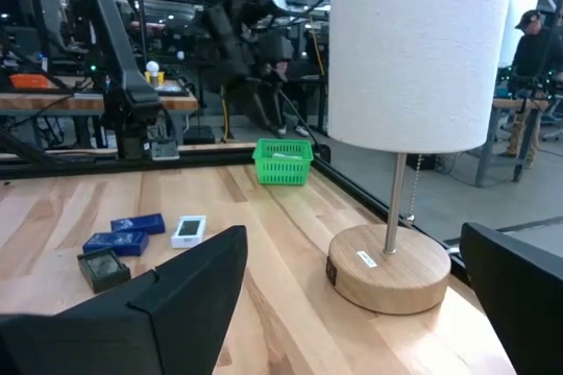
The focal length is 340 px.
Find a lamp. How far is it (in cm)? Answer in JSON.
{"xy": [414, 50], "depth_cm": 25.3}
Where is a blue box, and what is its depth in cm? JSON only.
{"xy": [127, 243], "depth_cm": 40.1}
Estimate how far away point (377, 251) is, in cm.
38.9
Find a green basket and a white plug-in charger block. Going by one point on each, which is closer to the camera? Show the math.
Green basket: pixel (283, 172), depth ≈ 64.6 cm
White plug-in charger block: pixel (188, 235), depth ≈ 43.0 cm
Depths: 43.0 < 64.6
Closer to the camera: white plug-in charger block
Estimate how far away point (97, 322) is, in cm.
4.7
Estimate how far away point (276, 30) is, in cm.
51.8
